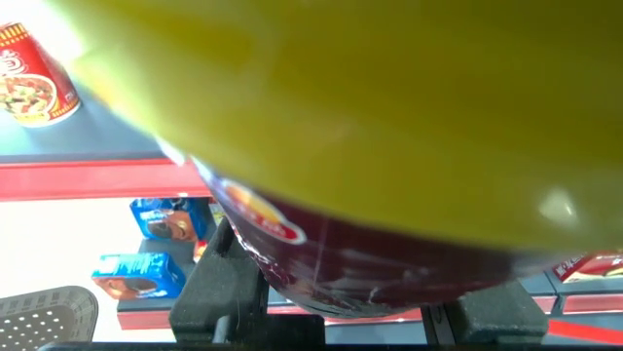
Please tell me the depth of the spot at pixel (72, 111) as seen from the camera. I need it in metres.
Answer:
0.340 metres.
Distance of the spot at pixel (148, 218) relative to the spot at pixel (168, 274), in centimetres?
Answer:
12.1 centimetres.
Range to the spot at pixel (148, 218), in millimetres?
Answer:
616 millimetres.
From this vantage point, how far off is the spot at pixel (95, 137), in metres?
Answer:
0.317 metres.
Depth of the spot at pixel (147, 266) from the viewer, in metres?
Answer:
0.551 metres.
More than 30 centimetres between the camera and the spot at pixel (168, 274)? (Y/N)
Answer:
Y.
